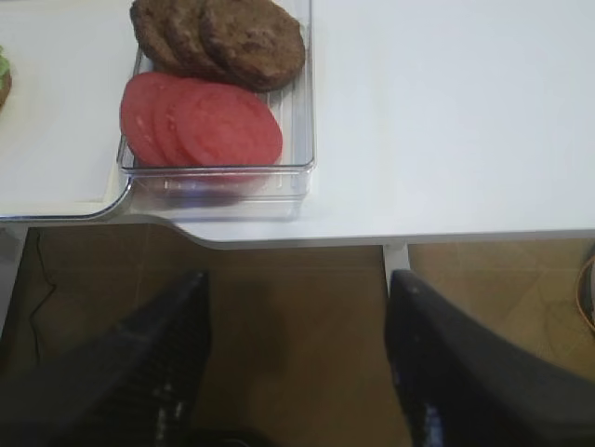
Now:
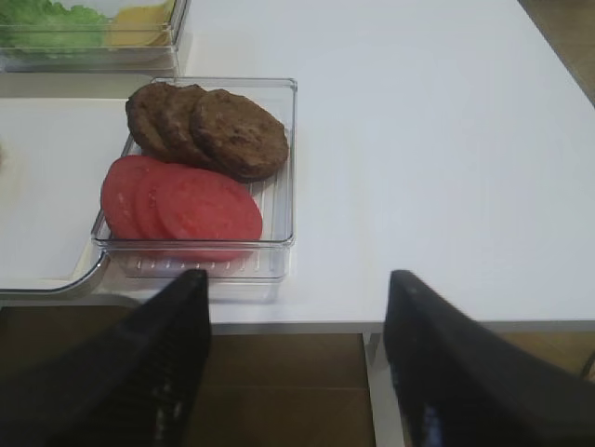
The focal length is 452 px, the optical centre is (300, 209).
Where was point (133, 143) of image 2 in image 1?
[143, 56]
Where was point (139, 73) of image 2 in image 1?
out of view
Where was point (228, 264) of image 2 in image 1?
[251, 184]
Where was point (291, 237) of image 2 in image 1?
[312, 160]
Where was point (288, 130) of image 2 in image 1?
[305, 28]
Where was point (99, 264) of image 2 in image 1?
[127, 190]
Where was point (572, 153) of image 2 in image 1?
out of view
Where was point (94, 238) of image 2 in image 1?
[120, 166]
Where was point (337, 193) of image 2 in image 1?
[357, 100]
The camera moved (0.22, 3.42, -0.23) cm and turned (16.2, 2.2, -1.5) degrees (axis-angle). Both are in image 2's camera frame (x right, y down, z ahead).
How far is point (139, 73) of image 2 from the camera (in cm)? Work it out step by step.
In image 1: out of view, so can't triangulate
Estimated depth ~ 47.1 cm
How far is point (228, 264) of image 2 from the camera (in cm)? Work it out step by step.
In image 1: (251, 184)
Lens distortion: small
With the camera's turn undone = (251, 184) rotated by (-16.2, -2.2, 1.5) degrees = (231, 312)
Shift in y = 312 - 264 = 48 px
Pixels from centre = 312 - 209 = 103 px
Depth = (focal length * move down - pixels from centre * move ahead) / shift = (452 * 3.42 - 103 * (-0.23)) / 48 = (1545.84 - (-23.69)) / 48 = 1569.53 / 48 = 32.7 cm
